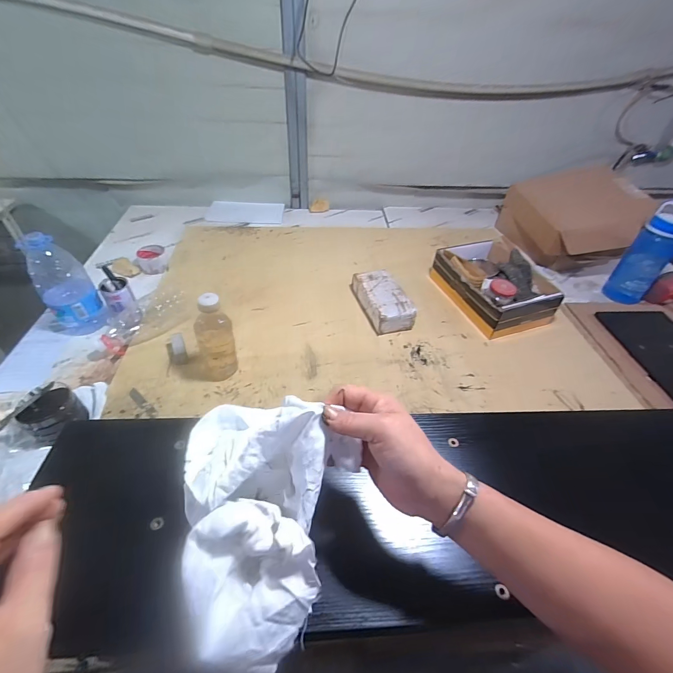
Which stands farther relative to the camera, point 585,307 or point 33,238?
point 585,307

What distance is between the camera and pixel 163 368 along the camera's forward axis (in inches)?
31.50

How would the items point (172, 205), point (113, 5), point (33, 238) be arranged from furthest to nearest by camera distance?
point (172, 205) > point (113, 5) > point (33, 238)

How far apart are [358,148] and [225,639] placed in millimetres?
1535

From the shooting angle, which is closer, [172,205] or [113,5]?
[113,5]

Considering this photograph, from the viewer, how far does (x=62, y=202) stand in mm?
1410

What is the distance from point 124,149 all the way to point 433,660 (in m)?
2.224

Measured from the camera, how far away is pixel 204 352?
719 millimetres

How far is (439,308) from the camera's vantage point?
103.5 centimetres

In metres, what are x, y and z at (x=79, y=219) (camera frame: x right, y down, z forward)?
(-1.094, -0.497, 1.474)

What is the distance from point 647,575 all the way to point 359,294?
82.2 centimetres

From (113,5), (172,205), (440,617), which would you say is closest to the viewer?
(113,5)

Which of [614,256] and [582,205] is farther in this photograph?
[614,256]

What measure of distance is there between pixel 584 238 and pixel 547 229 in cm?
11.4

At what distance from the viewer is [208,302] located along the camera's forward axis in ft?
2.118

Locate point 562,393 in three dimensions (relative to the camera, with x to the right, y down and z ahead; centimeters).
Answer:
(54.2, 13.6, 83.2)

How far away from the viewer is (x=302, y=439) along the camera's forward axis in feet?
0.979

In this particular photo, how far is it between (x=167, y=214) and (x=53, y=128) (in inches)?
17.30

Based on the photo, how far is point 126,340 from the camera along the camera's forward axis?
2.906 feet

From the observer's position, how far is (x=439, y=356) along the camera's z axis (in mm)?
886

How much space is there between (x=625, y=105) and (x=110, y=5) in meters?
1.970

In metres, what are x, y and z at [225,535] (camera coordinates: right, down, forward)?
(-0.093, 0.166, 0.290)

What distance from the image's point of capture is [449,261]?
1046 millimetres
